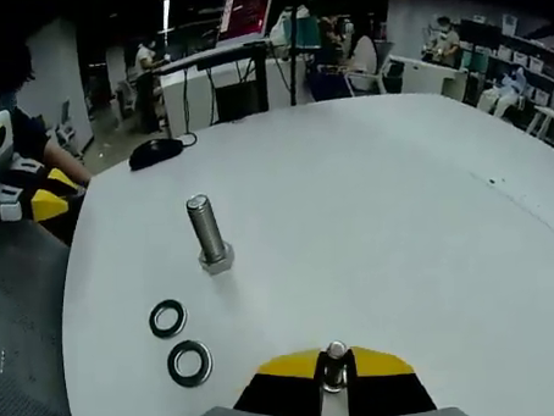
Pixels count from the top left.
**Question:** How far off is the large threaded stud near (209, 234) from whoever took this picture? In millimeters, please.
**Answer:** Around 200 mm.

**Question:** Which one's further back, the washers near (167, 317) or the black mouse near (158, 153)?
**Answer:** The black mouse.

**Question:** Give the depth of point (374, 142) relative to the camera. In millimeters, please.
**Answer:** Around 409 mm.

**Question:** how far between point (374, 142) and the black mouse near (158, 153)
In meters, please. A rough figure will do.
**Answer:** Around 0.39 m.

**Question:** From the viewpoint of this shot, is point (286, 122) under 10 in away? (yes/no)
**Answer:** No.

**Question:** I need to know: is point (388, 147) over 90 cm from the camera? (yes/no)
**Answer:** No.

